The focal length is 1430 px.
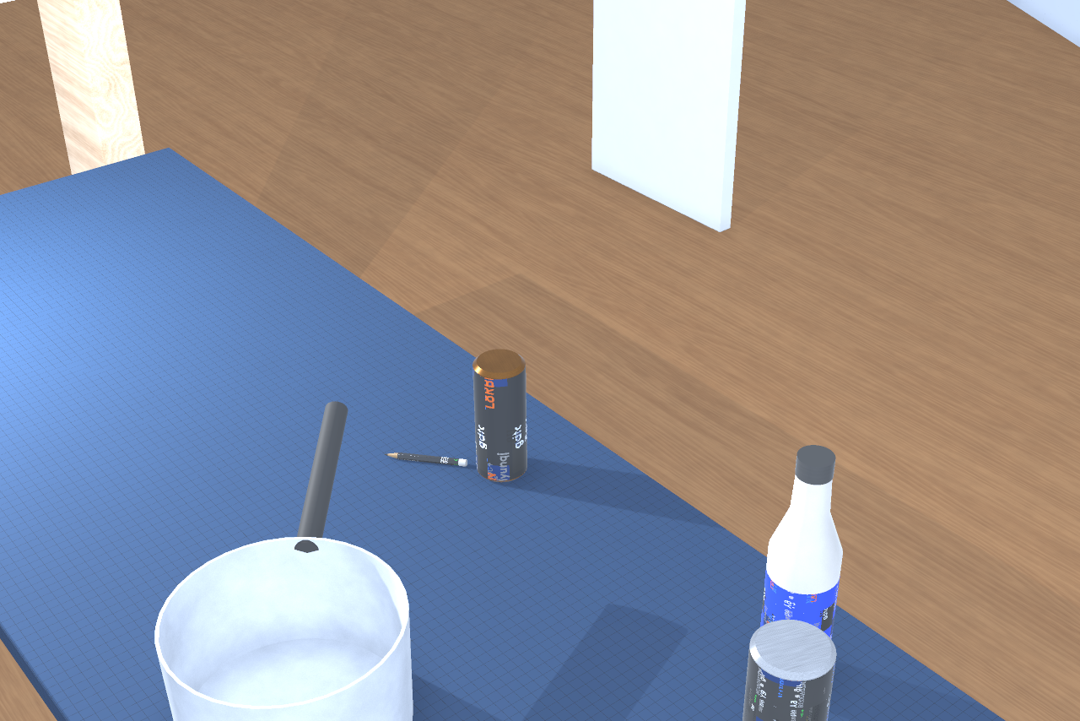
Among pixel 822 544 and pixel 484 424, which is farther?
pixel 484 424

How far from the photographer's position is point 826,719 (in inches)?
43.77

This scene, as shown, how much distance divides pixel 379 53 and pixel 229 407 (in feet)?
11.431

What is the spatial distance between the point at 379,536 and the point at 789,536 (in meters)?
0.443

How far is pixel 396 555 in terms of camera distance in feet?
4.513

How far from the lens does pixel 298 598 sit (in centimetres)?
125.0

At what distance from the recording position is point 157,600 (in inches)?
52.13

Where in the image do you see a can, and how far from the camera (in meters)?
(500, 414), 1.425 meters

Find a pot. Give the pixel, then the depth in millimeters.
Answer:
(290, 624), 1263 millimeters

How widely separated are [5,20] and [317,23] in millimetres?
1154

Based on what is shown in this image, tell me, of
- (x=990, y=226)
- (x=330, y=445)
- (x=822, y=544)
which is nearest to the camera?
(x=822, y=544)

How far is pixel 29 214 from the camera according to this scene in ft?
6.613

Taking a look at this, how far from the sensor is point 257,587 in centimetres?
123.3

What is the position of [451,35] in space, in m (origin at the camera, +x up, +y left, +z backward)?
(1.147, 0.312, -5.041)

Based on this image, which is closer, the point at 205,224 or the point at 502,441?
the point at 502,441

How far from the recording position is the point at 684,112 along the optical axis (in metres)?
3.672

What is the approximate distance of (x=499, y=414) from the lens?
1.424 meters

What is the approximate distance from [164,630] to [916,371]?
7.597 feet

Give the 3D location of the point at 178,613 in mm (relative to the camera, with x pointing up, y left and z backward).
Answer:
(-207, 297, -1170)
